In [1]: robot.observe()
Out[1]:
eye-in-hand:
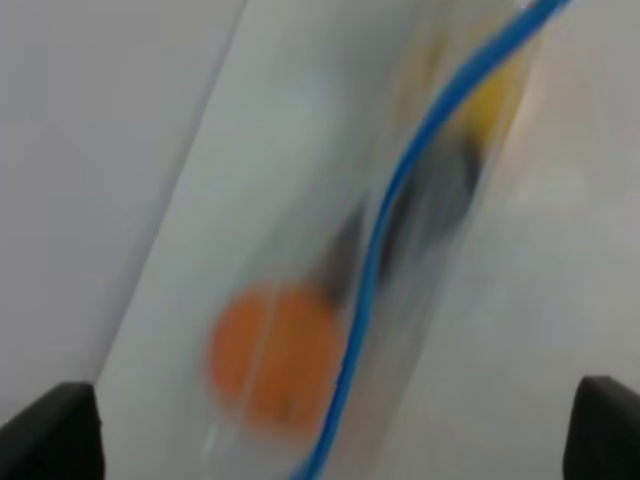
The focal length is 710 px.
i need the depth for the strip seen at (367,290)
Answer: 442 millimeters.
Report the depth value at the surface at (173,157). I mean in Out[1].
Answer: 616 millimeters.
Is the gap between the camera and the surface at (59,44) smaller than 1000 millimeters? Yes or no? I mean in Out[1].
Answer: Yes.
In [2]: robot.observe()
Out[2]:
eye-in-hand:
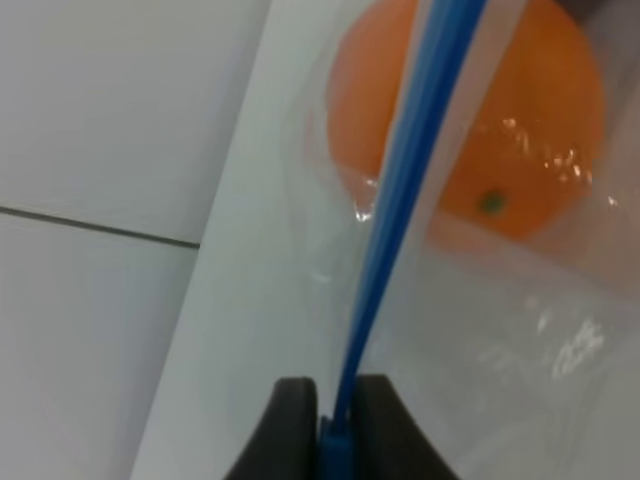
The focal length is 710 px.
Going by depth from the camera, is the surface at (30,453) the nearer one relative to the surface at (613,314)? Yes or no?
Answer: No.
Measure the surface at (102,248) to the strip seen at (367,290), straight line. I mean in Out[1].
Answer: 261 millimeters.
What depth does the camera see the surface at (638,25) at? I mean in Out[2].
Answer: 227 millimeters.
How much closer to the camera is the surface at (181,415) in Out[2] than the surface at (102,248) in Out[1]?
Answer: 151 millimeters.
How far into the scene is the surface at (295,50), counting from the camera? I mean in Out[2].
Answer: 411 millimeters.
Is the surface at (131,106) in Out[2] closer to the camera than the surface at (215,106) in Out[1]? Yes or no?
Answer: Yes.
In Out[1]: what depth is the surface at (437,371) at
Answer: 401 millimeters.
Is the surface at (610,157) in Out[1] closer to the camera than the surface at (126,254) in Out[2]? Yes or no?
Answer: Yes.
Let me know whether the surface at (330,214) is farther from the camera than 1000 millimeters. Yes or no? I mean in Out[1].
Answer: No.
